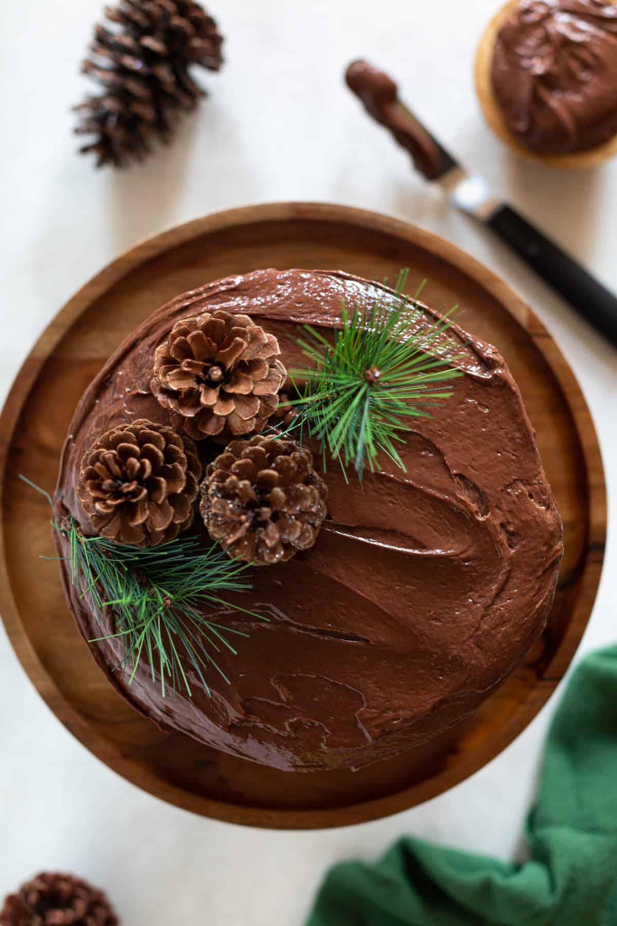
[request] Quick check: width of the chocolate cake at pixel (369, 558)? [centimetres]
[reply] About 21.2 cm across.
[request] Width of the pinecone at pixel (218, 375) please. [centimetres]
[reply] The pinecone at pixel (218, 375): about 5.0 cm.
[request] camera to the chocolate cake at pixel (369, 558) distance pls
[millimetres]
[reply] Roughly 541 mm from the viewpoint.
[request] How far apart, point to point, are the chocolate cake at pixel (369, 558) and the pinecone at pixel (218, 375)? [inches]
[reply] It comes to 4.0 in.
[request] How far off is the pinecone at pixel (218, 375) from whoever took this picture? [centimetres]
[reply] Maybe 50.5 cm.
